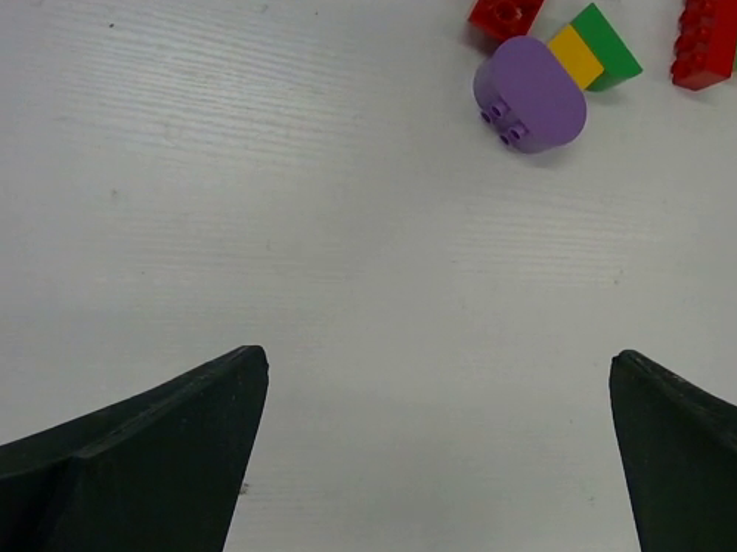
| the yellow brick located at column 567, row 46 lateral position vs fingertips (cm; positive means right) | 6.5 |
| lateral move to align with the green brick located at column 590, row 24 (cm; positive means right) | 7.7 |
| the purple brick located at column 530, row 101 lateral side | right |
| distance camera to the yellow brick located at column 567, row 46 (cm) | 30.8 |
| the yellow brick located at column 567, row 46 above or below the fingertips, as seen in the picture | above |
